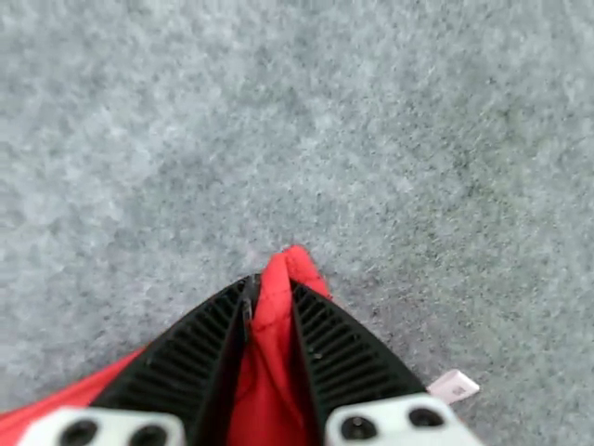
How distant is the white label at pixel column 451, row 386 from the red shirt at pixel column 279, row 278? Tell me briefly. approx 7.5 cm
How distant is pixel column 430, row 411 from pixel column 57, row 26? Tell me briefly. approx 12.8 cm
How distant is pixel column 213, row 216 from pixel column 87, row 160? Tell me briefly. approx 3.8 cm
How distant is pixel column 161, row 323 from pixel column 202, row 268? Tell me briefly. approx 2.2 cm
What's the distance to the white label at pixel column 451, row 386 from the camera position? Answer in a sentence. It's 14.8 cm away.
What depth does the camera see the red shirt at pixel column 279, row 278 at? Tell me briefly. 12.7 cm from the camera.
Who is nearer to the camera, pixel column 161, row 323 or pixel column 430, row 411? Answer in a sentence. That's pixel column 430, row 411.
